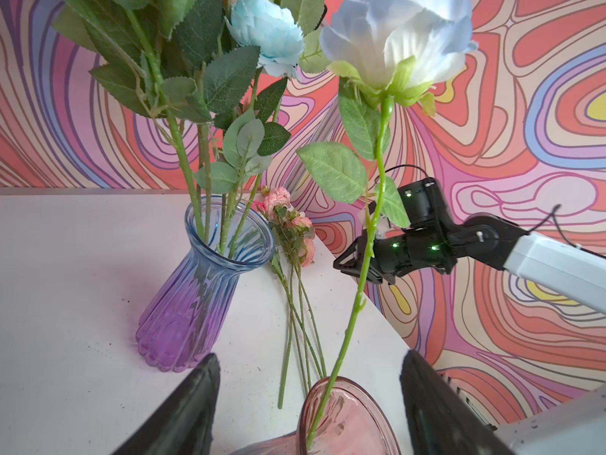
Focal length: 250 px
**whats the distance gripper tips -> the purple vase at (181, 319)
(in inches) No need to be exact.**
11 in.

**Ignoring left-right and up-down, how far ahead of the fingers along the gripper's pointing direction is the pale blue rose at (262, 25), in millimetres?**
165 mm.

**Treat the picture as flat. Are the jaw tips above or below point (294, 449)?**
Above.

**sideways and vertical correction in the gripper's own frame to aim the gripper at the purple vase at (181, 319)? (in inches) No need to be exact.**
Left 6 in and down 6 in.

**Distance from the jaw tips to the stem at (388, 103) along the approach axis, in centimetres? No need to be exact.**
12 cm.

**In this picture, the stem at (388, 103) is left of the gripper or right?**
Right.

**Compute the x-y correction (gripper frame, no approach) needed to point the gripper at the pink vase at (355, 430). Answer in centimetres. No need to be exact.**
Right 4 cm and down 17 cm.

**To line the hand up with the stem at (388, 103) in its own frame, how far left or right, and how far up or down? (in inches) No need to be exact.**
Right 2 in and up 3 in.

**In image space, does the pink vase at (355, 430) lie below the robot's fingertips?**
Yes.

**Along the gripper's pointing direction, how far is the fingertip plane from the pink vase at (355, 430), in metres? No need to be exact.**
0.06 m.

